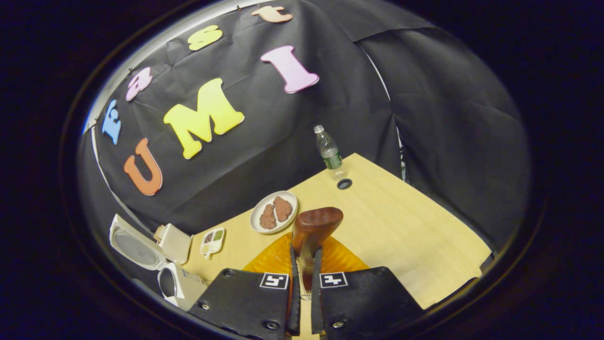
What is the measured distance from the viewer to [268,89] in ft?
1.821

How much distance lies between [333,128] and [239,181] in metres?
0.522

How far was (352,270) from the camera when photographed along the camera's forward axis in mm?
75

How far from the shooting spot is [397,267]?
0.191 m

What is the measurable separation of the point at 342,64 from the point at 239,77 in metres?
0.506

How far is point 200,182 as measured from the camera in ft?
1.998

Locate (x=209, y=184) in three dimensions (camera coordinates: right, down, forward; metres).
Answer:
(-0.447, 0.061, 0.625)

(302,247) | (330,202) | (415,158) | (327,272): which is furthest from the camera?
(415,158)

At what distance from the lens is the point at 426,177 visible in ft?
2.288

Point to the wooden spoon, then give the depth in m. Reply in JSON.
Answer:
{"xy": [315, 226], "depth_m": 0.086}

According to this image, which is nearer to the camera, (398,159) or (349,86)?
(349,86)

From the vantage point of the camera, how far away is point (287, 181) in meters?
0.719

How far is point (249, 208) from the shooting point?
714 millimetres

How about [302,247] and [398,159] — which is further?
[398,159]

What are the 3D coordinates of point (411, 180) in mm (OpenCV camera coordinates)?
(751, 52, 853)

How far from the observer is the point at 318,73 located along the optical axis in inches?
22.27

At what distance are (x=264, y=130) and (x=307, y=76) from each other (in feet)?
1.150

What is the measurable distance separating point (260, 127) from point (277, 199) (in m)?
0.348
